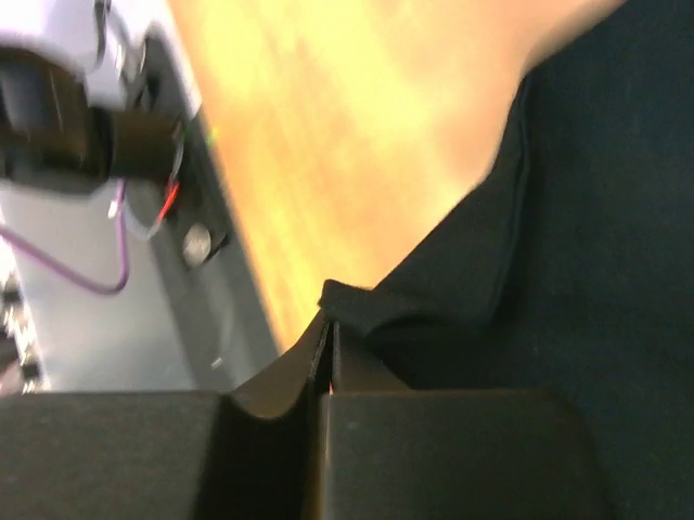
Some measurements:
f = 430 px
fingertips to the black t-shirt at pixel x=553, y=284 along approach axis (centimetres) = 2.7
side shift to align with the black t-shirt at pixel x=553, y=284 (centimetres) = right by 9.1
